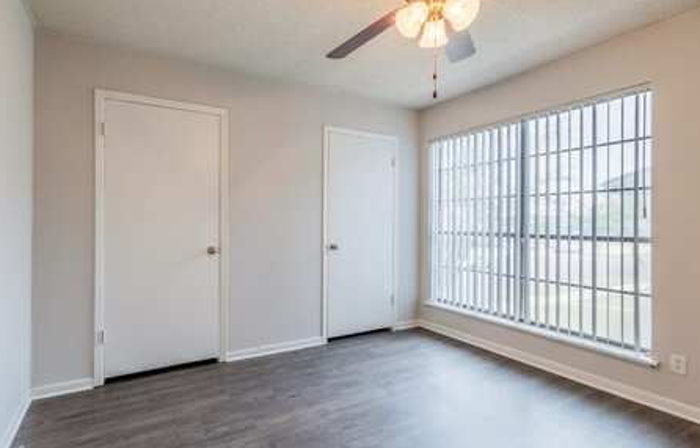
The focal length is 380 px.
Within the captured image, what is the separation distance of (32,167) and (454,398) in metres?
3.14

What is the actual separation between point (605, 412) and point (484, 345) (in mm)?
1172

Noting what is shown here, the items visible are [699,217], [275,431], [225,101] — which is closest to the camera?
[275,431]

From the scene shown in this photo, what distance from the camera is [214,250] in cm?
295

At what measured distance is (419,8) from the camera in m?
1.60

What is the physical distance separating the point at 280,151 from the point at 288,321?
152 cm

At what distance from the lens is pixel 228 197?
302 centimetres

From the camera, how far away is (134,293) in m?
2.61

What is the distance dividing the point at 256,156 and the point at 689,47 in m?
2.91

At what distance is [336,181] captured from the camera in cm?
367

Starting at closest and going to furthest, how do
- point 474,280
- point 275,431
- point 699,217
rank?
1. point 275,431
2. point 699,217
3. point 474,280

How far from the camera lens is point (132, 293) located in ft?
8.53

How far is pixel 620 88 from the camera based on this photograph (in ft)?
9.18

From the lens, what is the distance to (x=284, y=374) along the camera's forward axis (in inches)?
111

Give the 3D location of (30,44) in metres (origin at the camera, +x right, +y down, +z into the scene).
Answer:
(-2.05, -1.14, 2.17)

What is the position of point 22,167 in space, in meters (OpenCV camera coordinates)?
(-1.95, -0.33, 2.01)

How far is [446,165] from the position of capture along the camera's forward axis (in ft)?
13.7

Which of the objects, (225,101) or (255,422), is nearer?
(255,422)

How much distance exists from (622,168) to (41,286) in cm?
401

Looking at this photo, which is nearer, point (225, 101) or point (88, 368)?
point (88, 368)

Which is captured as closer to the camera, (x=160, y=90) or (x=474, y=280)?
(x=160, y=90)

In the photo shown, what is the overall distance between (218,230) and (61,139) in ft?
4.11

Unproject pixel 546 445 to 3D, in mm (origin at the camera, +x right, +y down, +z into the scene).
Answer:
(987, 1142, 2100)
